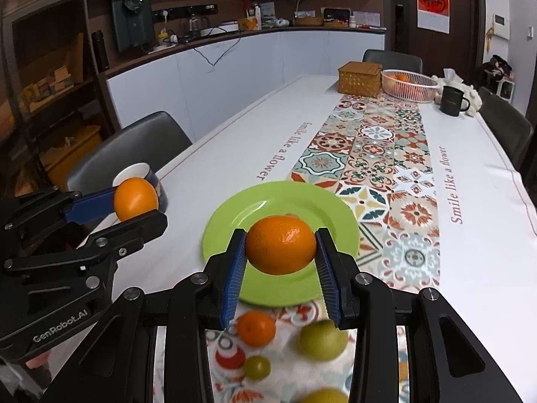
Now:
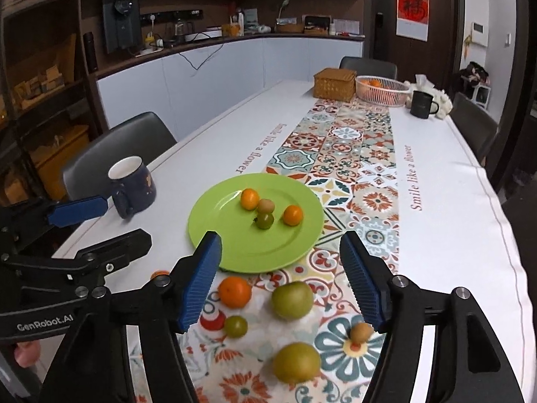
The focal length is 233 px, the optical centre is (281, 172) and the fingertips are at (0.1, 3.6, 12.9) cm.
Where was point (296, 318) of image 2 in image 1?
[326, 358]
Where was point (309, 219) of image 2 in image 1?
[342, 237]
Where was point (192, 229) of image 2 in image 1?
[207, 248]
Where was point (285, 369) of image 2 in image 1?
out of view
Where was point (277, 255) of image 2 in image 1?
[307, 283]
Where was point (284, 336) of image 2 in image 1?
[312, 378]
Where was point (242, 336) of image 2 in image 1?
[264, 378]
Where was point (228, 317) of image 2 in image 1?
[248, 357]
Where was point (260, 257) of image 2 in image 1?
[286, 285]
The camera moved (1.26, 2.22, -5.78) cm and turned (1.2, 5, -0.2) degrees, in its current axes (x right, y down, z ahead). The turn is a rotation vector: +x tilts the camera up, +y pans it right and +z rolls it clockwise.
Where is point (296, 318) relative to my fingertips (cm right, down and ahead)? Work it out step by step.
Match in image 1: (326, 358)
Lens distortion: too large to triangulate
Estimated depth ≈ 22.6 cm
Right of the camera ≈ 1.7 cm
Down from the camera ≈ 16.5 cm
Offset = (right, down, depth) - fingertips = (1.7, 16.5, 22.6) - (0.1, 3.6, 12.9) = (1.6, 12.9, 9.7) cm
If I closed now, would that point be between the fingertips? no
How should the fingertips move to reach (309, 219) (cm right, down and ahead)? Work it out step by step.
Match in image 1: (342, 237)
Lens distortion: too large to triangulate
Estimated depth ≈ 36.4 cm
Right of the camera ≈ 4.5 cm
Down from the camera ≈ 7.5 cm
Offset = (right, down, depth) - fingertips = (4.5, 7.5, 36.4) - (0.1, 3.6, 12.9) = (4.4, 3.9, 23.5) cm
If I closed now, would that point be between the fingertips? no
